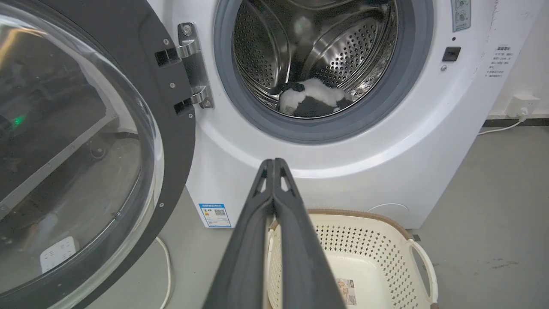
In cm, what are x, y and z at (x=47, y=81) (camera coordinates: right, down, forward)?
(-21.3, -6.4, 19.0)

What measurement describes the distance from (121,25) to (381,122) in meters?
0.428

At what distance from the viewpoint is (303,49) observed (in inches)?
26.74

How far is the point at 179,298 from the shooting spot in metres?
0.503

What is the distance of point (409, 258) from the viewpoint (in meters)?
0.409

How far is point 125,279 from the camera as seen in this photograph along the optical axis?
0.545 m

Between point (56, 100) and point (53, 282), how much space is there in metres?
0.213

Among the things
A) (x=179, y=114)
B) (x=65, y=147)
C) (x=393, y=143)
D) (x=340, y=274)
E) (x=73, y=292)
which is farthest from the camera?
(x=340, y=274)

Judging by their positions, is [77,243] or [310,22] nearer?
[77,243]

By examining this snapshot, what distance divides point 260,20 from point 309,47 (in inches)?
6.86

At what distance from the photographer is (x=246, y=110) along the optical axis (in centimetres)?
40.2

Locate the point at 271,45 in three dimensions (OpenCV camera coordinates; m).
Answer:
(0.002, -0.338, 0.680)

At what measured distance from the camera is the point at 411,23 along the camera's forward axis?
30.1 centimetres

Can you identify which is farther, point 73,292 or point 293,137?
point 293,137

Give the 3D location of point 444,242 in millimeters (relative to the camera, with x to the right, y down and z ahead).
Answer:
(479, 260, 553)

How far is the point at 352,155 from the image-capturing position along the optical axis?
1.457 feet

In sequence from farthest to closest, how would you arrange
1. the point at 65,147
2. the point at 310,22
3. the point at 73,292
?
1. the point at 310,22
2. the point at 65,147
3. the point at 73,292

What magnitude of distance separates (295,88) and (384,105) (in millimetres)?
232

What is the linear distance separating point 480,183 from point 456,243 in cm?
30.0

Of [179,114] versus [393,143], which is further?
[393,143]

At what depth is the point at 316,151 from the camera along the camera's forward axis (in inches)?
17.61

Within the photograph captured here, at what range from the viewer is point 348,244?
533 millimetres

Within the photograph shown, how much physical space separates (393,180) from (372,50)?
1.378 feet
